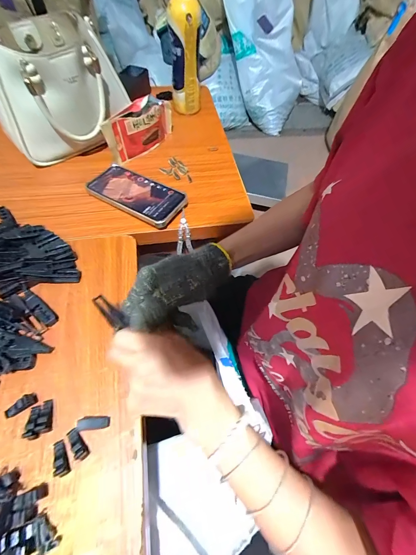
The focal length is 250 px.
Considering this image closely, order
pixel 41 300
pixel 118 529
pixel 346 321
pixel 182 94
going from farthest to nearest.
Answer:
pixel 182 94 > pixel 41 300 > pixel 118 529 > pixel 346 321

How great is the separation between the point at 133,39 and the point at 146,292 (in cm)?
206.7

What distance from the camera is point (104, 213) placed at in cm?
42.2

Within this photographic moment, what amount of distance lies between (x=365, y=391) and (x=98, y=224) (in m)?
0.408

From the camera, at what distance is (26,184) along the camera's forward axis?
444 millimetres

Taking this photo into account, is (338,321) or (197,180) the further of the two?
(197,180)

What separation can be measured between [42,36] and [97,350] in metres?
0.545

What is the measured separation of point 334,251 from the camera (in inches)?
6.43

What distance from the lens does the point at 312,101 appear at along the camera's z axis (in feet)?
5.998

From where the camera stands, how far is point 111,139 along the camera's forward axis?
0.434 meters

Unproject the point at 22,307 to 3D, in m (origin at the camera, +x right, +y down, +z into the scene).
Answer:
(-0.232, 0.038, 0.314)

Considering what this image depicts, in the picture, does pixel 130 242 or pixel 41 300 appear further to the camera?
pixel 130 242

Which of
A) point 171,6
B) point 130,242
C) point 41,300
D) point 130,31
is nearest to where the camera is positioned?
point 41,300

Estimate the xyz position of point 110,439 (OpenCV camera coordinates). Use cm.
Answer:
(-10.2, 16.9, 26.2)

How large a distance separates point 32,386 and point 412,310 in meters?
0.353

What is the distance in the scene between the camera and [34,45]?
447 millimetres

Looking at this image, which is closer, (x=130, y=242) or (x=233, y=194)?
(x=130, y=242)

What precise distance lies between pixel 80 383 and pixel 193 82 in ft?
2.010

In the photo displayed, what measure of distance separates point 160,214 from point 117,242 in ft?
0.265

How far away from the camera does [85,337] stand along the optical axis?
12.28 inches

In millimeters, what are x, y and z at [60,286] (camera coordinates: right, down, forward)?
(-203, 12, 345)

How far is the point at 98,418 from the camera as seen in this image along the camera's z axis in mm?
265

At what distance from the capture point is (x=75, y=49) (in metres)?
0.365
